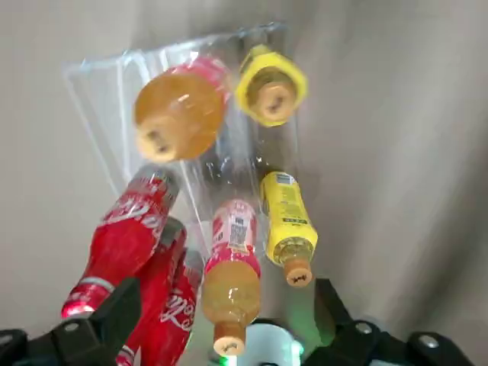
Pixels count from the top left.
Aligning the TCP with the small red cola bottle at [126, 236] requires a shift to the left.
